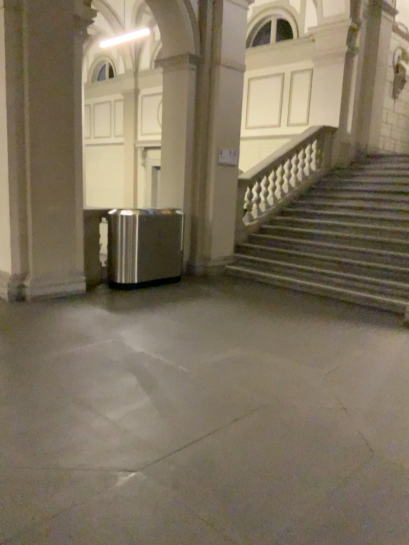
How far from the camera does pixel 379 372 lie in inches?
138

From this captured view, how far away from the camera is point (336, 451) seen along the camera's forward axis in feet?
7.99

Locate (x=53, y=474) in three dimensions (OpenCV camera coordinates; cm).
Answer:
(-71, 98, 213)

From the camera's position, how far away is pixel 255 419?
2.73m

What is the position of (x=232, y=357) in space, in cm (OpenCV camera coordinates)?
(23, 74, 370)

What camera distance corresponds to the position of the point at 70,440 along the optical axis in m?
2.41

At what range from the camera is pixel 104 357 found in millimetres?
3564

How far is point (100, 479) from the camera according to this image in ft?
6.96

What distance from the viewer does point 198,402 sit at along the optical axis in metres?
2.92

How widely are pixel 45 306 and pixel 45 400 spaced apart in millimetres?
2184

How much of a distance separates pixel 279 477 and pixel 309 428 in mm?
537

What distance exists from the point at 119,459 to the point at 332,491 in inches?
40.7

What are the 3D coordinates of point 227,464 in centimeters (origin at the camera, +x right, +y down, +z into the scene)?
(12, 99, 227)

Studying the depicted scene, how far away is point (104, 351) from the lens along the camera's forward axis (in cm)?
369

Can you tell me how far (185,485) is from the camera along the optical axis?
2102 mm

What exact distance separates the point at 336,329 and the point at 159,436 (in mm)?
2537

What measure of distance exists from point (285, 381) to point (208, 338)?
100cm
